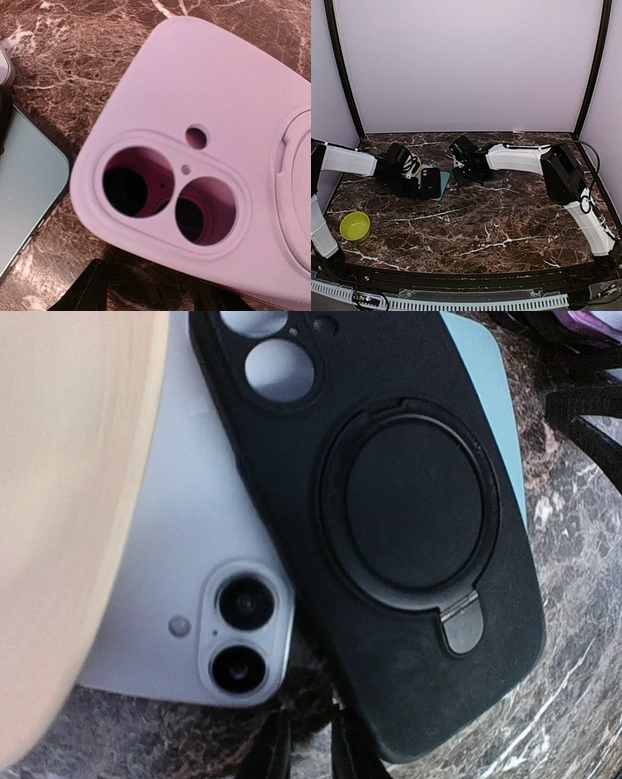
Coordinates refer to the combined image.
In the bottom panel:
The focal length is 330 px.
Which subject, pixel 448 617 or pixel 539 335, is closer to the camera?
pixel 448 617

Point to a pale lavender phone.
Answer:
[185,535]

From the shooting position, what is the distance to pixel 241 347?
0.07m

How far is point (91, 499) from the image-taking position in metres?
0.06

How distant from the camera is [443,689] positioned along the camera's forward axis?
86mm

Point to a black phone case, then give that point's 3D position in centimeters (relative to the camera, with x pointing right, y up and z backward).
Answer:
(408, 535), at (2.6, 0.3, -8.0)

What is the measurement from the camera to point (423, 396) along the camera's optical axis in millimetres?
80

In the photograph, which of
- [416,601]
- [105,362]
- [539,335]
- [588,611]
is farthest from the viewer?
[588,611]

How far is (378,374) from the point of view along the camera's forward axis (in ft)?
0.25

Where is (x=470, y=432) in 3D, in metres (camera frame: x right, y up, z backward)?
(0.049, 0.033, -0.084)

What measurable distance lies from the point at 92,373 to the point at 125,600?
0.188ft

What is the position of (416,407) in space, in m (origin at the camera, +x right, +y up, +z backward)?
(0.030, 0.036, -0.079)

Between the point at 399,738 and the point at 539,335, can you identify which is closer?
the point at 399,738

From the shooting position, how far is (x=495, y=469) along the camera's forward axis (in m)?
0.09

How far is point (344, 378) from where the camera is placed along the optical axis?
0.244 ft

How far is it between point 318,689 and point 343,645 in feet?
0.09

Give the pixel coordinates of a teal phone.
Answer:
(481, 399)

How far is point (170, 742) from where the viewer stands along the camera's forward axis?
0.09m

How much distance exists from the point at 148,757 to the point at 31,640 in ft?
0.17

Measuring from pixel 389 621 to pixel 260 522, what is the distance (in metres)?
0.04
